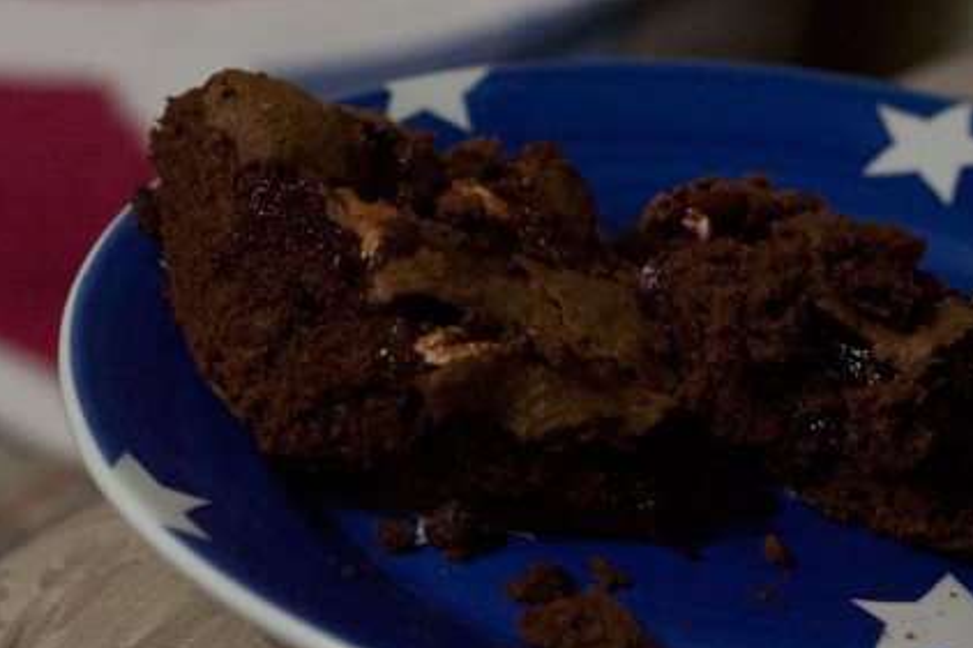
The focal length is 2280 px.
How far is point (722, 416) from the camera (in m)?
0.307
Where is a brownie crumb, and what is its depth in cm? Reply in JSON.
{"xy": [591, 633], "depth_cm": 27.7}
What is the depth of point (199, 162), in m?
0.318
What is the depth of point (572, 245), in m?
0.324
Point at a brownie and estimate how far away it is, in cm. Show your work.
Position in the image: (416, 312)
Edge pixels: (153, 141), (706, 501)
Size in pixels = sqrt((706 - 153)^2 + (501 - 141)^2) = 660 px
Physical size ≈ 8.7 cm
Distance = focal length * physical size / size in pixels = 2280 * 8.7 / 660 = 30.1 cm
